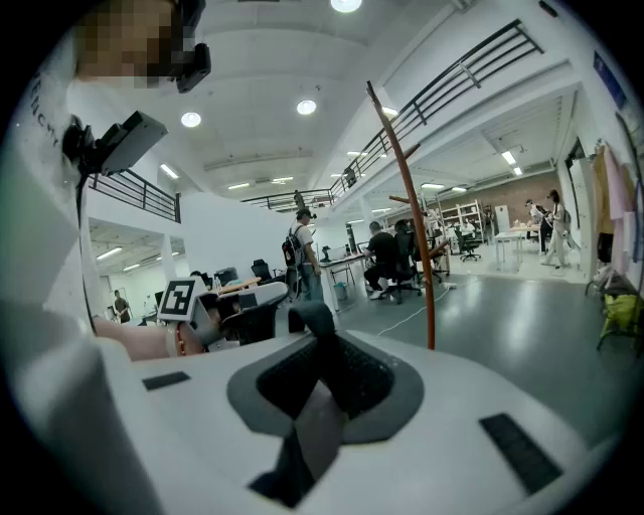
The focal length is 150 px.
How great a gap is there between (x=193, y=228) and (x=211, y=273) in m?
1.55

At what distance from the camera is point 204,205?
13.109 feet

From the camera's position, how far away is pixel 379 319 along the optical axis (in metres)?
1.87

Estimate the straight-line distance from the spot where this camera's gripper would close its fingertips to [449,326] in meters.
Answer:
1.89

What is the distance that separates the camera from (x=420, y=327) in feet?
4.73

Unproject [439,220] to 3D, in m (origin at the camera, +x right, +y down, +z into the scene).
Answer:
(2.605, -0.811, 2.998)

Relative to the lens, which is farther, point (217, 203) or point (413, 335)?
point (217, 203)

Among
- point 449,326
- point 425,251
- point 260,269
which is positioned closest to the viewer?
point 425,251

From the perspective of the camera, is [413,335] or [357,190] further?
[357,190]

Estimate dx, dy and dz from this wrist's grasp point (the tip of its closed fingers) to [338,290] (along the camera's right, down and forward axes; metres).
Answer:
(0.241, 0.616, 2.786)

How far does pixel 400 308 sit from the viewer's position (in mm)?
1982

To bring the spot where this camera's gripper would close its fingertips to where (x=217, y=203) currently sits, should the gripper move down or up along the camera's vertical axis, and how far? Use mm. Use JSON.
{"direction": "up", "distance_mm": 1745}

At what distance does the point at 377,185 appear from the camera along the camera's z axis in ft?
13.08

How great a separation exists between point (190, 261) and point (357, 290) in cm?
491.9

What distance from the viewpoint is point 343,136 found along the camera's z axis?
5074 millimetres

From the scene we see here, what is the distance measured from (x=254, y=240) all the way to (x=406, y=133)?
16.785 feet

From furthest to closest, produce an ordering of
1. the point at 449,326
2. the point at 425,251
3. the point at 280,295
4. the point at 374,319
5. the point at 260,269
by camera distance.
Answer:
1. the point at 260,269
2. the point at 374,319
3. the point at 449,326
4. the point at 425,251
5. the point at 280,295

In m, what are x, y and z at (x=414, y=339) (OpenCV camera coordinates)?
(0.887, 0.851, 1.301)

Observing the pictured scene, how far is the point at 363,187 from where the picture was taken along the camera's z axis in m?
4.53

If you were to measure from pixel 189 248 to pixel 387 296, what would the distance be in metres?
5.54

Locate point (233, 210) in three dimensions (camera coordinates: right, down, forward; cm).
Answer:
(-299.4, -145.9, 436.0)

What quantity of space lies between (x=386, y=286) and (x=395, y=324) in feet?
3.59

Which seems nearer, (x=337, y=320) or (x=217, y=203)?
(x=337, y=320)

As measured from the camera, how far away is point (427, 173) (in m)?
3.71

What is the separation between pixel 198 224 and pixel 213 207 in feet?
2.38

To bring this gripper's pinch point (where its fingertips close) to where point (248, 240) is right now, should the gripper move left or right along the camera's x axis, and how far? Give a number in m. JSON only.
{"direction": "left", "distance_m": 2.466}

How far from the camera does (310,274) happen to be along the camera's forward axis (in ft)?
7.01
